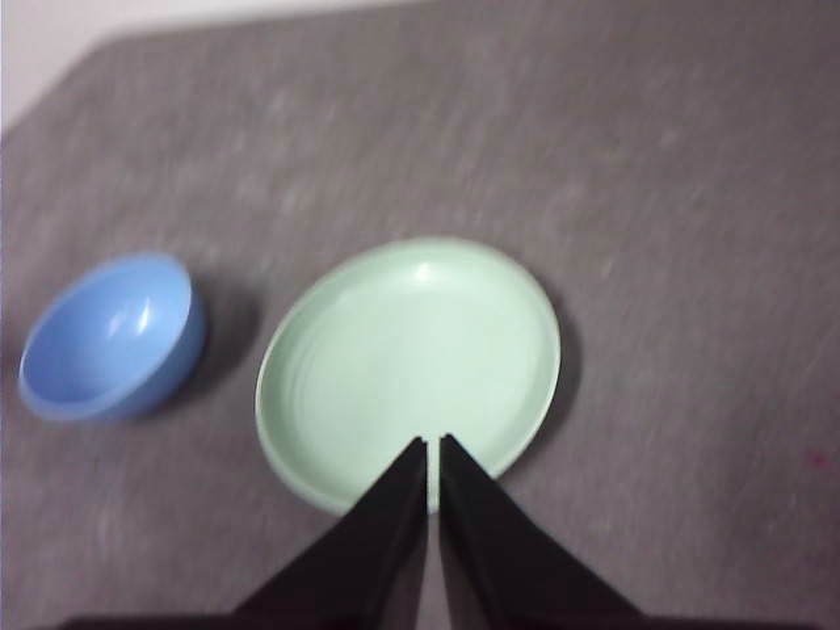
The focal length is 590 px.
Counting only the direction the gripper points, the blue bowl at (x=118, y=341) is ahead of the jaw tips by 34 centimetres.
Compared with the jaws, the blue bowl is off to the left.
Measured from the fingertips, the green plate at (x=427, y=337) is 29 centimetres away.
